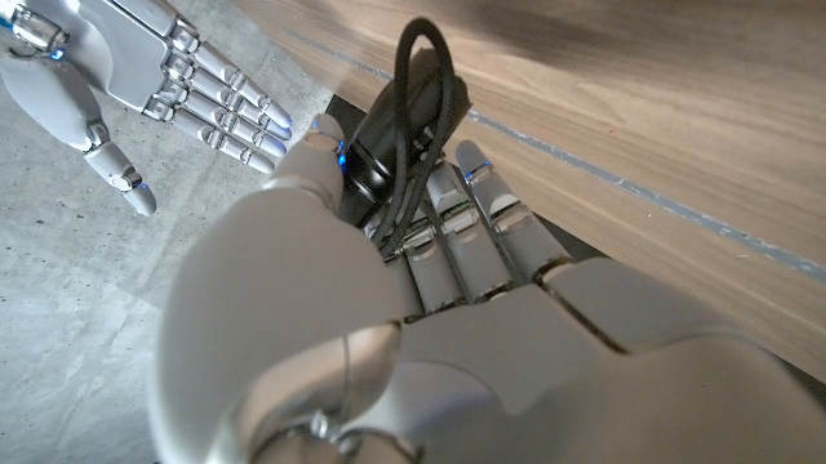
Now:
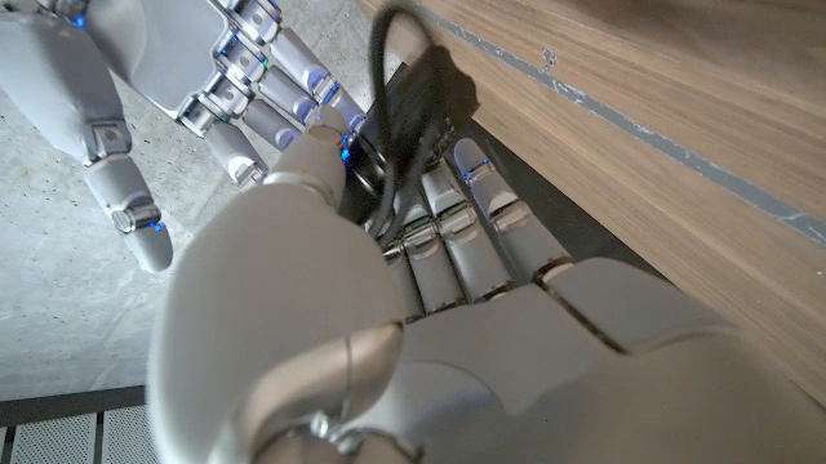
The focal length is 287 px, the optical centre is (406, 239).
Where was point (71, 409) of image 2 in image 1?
out of view
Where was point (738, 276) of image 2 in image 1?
[618, 228]
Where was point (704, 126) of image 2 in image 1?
[553, 129]
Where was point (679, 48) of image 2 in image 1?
[518, 81]
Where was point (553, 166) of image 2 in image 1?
hidden
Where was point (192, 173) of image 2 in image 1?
[136, 238]
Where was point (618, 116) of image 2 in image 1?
[504, 126]
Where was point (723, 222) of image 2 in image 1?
[592, 191]
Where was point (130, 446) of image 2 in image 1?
out of view
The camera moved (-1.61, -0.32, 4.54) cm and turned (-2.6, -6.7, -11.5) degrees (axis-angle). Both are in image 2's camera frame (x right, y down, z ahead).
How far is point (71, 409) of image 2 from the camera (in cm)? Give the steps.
Match in image 1: out of view, so can't triangulate
Depth ≈ 102.6 cm
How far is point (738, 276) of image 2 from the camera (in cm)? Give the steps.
Match in image 1: (618, 228)
Lens distortion: small
Without the rotation = (618, 228) rotated by (2.6, 6.7, 11.5) degrees = (674, 264)
Parallax in x = 674 - 738 = -64 px
Pixels from centre = 674 - 406 = 268 px
Depth = (focal length · move right - pixels from centre · move ahead) / parallax = (287 · (-1.61) - 268 · 4.54) / (-64) = (-462.07 - 1216.72) / (-64) = -1678.79 / (-64) = 26.2 cm
